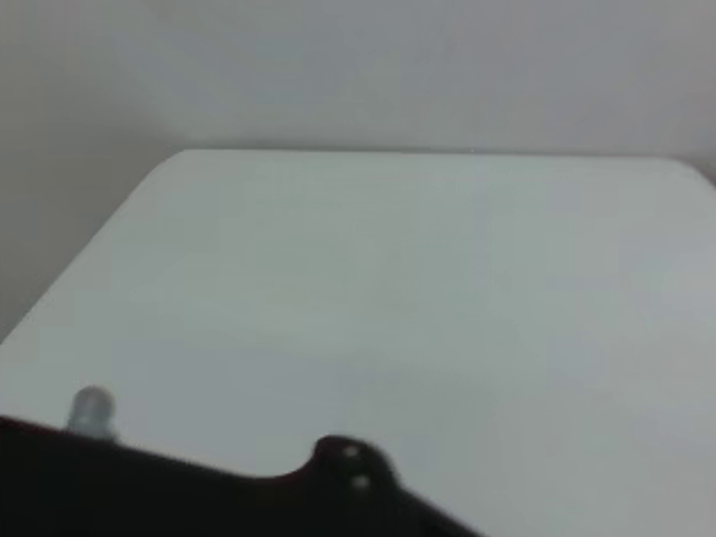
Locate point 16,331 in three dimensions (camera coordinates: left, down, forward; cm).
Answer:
(18.9, 3.5, 75.2)

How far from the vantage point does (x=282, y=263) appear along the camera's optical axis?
0.647 meters

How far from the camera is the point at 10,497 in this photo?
0.281 m

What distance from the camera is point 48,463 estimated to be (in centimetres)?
28.9

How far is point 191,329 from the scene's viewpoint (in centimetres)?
65.1

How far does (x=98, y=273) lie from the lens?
2.438 ft

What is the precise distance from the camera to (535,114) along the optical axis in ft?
1.848

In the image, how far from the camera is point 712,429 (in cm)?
44.1

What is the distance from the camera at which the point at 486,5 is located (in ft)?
1.730

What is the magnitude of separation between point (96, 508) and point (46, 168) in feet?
1.934

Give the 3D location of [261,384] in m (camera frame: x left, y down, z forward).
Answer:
(0.041, 0.050, 0.588)

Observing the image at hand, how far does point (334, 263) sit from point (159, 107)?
0.163 m

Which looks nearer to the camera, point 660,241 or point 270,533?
point 270,533

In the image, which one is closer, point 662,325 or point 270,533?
point 270,533

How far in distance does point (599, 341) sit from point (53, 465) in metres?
0.256

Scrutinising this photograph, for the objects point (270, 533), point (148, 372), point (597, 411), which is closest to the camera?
point (270, 533)

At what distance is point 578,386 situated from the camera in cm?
48.5

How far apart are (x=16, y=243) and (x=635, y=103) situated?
551 mm

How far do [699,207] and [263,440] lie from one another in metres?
0.193

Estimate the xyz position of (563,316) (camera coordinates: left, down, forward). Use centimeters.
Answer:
(-7.6, 1.8, 51.5)

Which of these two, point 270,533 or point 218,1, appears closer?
point 270,533

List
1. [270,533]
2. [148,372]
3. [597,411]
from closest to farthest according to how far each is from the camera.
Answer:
[270,533], [597,411], [148,372]
